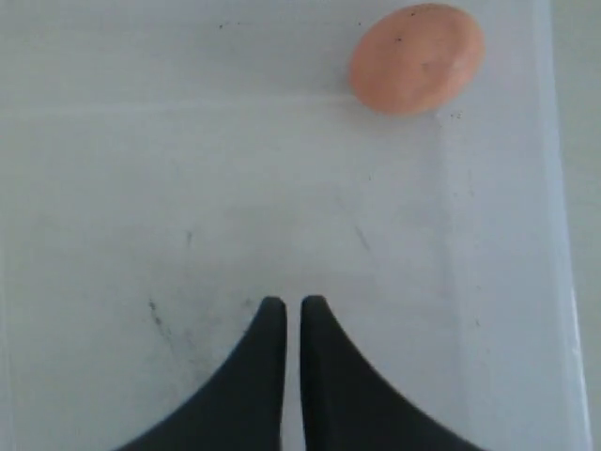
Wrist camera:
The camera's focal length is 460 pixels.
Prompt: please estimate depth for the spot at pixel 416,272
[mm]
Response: Roughly 228 mm

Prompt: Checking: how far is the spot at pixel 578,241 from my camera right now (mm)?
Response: Roughly 231 mm

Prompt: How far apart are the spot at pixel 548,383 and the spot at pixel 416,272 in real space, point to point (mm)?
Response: Roughly 80 mm

